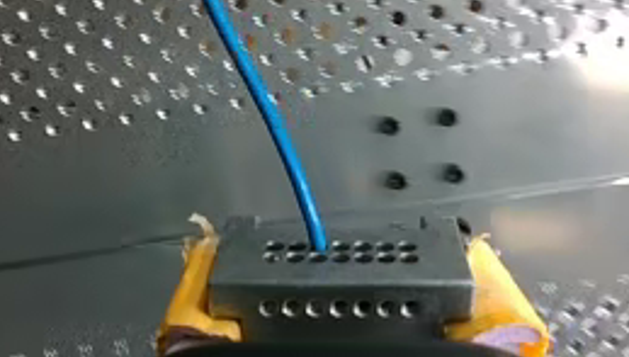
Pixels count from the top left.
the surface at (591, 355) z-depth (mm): 406
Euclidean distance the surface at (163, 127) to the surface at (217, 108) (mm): 30
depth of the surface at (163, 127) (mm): 390
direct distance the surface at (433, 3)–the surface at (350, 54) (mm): 49
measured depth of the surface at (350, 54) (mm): 379
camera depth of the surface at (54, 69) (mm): 388
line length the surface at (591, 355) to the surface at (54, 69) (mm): 330
